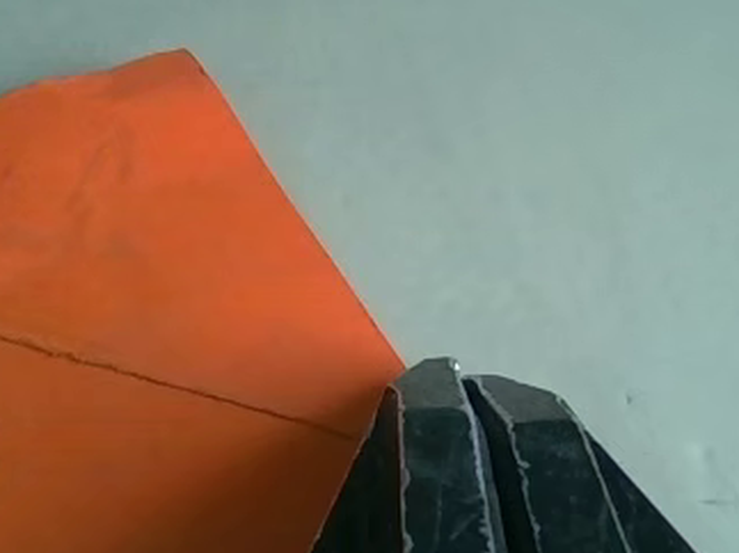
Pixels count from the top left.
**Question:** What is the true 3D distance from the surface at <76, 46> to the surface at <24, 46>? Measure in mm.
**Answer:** The distance of the surface at <76, 46> from the surface at <24, 46> is about 7 mm.

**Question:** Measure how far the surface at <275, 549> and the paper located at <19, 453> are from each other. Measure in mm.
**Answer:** The distance of the surface at <275, 549> from the paper located at <19, 453> is about 29 mm.

